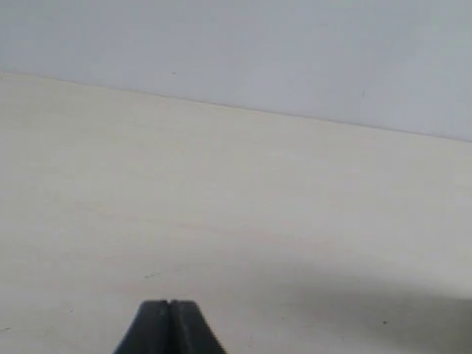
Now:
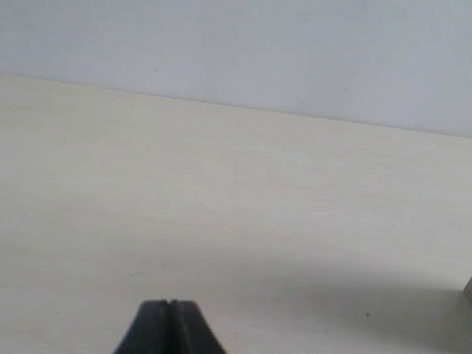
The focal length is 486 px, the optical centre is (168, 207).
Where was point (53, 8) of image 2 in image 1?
[73, 10]
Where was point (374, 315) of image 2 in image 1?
[390, 324]
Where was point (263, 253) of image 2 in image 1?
[278, 258]
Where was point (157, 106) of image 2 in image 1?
[174, 108]
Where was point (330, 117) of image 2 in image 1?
[347, 122]
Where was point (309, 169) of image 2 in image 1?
[325, 174]
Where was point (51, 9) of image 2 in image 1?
[71, 11]
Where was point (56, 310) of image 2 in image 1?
[71, 310]
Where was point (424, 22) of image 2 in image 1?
[445, 27]
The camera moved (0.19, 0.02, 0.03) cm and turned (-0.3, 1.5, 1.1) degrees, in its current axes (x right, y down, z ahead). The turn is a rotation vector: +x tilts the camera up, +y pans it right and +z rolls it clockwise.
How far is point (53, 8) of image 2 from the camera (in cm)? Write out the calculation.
Match in image 1: (73, 10)
Lens distortion: small
With the camera's turn undone = (73, 10) rotated by (0.3, -1.5, -1.1) degrees = (56, 8)
Parallax in x = 56 - 53 = 3 px, too small to triangulate
Depth by eye ≈ 60.0 cm
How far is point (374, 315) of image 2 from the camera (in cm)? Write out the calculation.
Match in image 1: (390, 324)
Lens distortion: small
With the camera's turn undone = (390, 324) rotated by (0.3, -1.5, -1.1) degrees = (377, 316)
Parallax in x = 377 - 374 = 3 px, too small to triangulate
Depth by eye ≈ 36.6 cm
